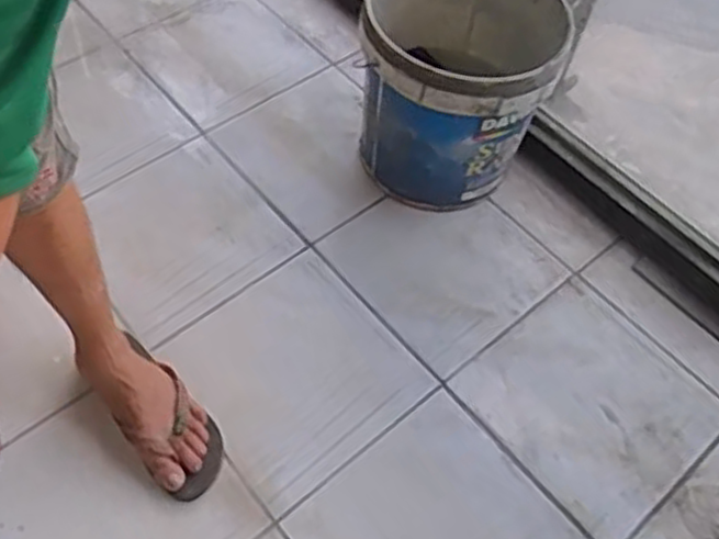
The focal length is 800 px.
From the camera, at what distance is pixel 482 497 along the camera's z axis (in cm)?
111.3

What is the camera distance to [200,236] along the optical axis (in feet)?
4.277

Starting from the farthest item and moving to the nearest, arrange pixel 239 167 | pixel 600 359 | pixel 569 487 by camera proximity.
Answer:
pixel 239 167 → pixel 600 359 → pixel 569 487

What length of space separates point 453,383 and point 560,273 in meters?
0.281

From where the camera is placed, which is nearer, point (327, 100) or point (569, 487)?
point (569, 487)

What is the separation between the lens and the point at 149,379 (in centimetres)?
108.7

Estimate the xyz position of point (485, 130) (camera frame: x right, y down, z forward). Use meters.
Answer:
(0.189, -0.212, 1.198)

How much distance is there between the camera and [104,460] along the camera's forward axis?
1.082m

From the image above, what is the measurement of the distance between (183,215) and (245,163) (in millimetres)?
158

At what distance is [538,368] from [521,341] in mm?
50

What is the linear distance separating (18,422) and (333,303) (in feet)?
1.555

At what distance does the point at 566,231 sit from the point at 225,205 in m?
0.584

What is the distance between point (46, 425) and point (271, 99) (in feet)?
2.471

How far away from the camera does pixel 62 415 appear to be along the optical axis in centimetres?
110.2

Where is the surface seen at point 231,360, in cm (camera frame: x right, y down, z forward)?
(-19.1, 13.1, 119.9)

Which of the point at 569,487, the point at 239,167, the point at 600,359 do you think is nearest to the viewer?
the point at 569,487

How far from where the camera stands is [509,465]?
44.53 inches

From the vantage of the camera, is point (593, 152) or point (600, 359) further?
point (593, 152)

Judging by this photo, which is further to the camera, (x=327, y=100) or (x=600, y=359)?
(x=327, y=100)

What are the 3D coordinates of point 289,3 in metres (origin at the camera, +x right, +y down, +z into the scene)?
(-0.152, -0.576, 1.674)

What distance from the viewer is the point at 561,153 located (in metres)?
1.418

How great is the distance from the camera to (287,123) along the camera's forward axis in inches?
59.25

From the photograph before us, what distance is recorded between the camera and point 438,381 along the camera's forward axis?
1.191 meters
